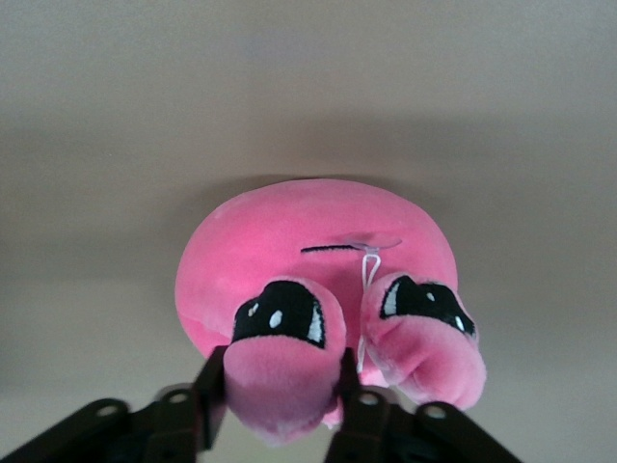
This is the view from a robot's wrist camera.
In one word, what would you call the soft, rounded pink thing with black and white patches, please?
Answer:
Plush
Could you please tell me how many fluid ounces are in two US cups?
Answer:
Two US cups equal 16 US fluid ounces.
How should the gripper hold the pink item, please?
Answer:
Gently, with a soft squeeze.
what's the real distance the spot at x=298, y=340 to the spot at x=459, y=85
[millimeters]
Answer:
Roughly 227 mm in a straight line.
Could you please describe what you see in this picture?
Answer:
A soft, rounded pink plush with two stubby parts bearing black and white patches is seen close up, with a thin white cord loop hanging in front of it. Two dark gripper fingers reach in from the bottom of the view. The background is a plain, greyish surface with soft shadows.
